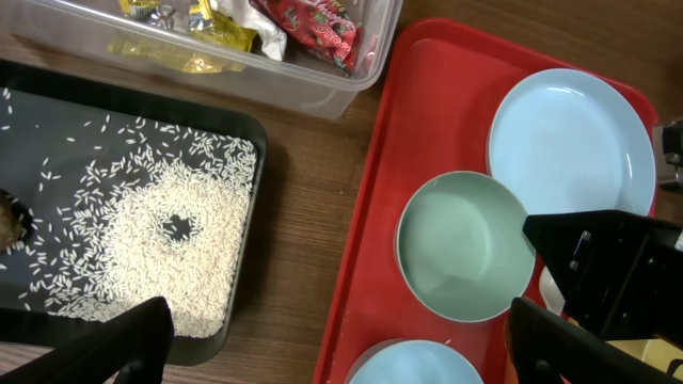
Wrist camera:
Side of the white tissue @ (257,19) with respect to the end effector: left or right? Left.
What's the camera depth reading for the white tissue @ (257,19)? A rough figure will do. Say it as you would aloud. Twenty-eight centimetres.
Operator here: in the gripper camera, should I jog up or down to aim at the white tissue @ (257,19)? Up.
